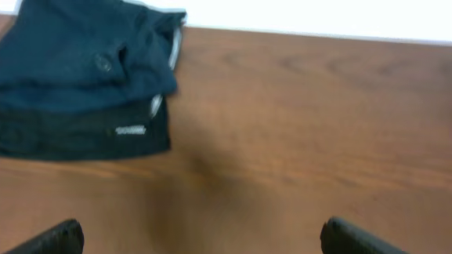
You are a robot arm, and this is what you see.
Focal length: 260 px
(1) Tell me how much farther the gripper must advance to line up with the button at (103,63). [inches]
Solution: 10 in in the pointing direction.
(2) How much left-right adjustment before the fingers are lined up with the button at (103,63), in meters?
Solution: 0.12 m left or so.
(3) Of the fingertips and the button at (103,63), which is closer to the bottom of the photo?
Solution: The fingertips are nearer the bottom of the photo than the button at (103,63).
